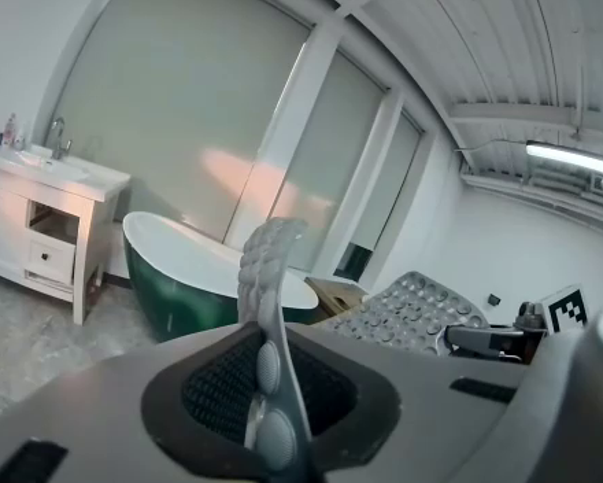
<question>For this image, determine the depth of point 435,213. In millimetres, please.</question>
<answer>2804 millimetres.</answer>
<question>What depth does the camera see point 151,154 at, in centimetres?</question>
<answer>109.7 centimetres.</answer>
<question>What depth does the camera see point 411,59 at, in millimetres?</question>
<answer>1481 millimetres.</answer>
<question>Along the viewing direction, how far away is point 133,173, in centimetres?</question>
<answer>107.5 centimetres.</answer>
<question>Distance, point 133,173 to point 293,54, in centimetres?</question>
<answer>159.5 centimetres.</answer>
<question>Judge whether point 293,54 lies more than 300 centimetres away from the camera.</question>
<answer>No.</answer>
